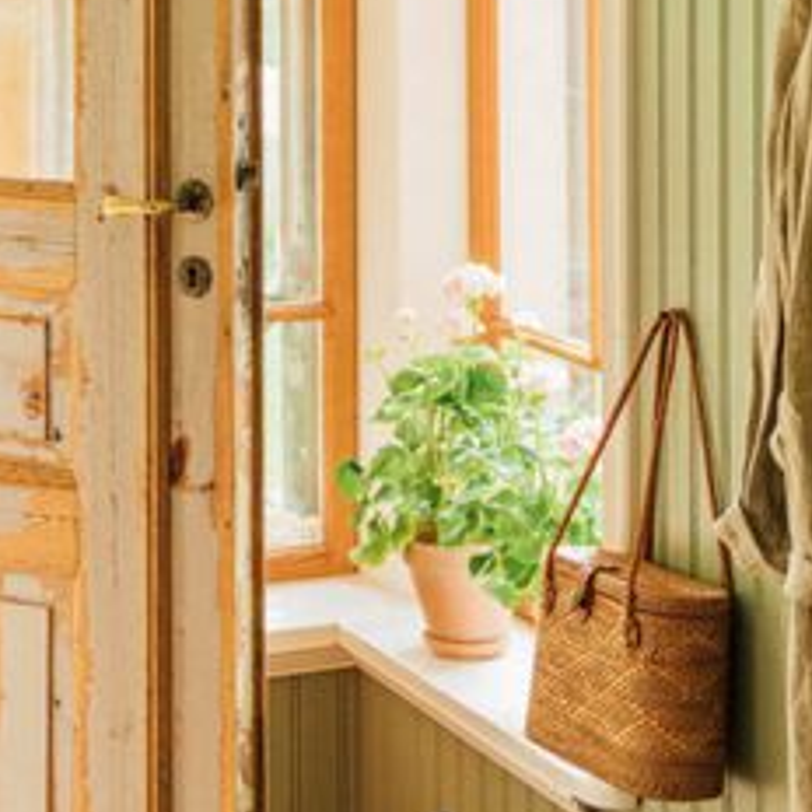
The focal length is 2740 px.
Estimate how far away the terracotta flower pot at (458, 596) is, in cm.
368.2
